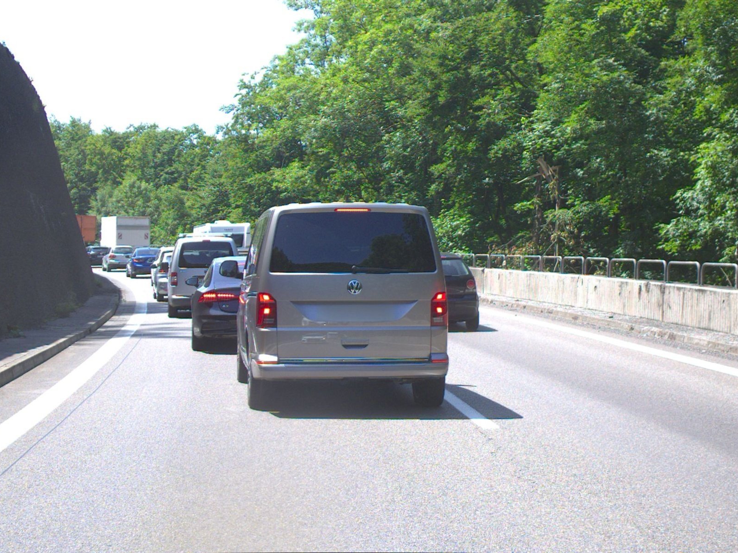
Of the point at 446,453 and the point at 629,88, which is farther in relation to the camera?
the point at 629,88

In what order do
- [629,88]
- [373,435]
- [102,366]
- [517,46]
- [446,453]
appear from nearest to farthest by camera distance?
[446,453], [373,435], [102,366], [629,88], [517,46]

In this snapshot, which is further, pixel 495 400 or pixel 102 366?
pixel 102 366

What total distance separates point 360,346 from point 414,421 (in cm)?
85

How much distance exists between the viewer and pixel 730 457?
11850 millimetres

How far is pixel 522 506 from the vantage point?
945 cm

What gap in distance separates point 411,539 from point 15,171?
22606 mm

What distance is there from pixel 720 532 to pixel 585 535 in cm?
83

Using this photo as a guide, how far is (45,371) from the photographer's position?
1938 cm

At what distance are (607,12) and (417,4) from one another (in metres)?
24.6

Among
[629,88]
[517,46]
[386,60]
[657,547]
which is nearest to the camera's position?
[657,547]

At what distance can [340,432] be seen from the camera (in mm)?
13349

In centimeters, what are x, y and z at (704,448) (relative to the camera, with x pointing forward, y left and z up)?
(1228, -259, -132)

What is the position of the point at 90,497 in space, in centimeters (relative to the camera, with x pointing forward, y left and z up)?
(970, 172, -136)

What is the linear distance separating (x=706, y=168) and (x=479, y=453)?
34617 mm

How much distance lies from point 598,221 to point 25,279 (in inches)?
1290

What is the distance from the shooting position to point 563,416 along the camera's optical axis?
1460cm

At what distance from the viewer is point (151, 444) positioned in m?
12.1

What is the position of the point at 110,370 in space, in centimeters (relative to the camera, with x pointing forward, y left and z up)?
(1950, 320, -116)

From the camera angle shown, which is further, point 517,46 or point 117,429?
point 517,46

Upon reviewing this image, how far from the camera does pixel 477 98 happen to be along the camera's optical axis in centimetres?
6366

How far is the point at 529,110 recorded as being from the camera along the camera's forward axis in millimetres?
56636

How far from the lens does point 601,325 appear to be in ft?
97.1
